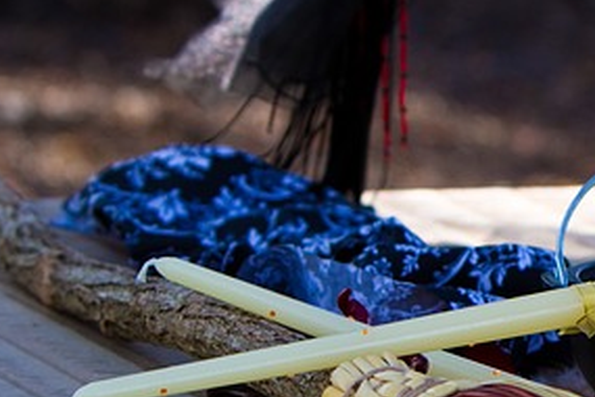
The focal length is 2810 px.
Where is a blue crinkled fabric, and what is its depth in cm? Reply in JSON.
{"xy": [297, 241], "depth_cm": 156.4}
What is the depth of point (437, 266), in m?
1.503
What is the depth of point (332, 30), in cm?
165.1
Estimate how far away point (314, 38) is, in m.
1.650
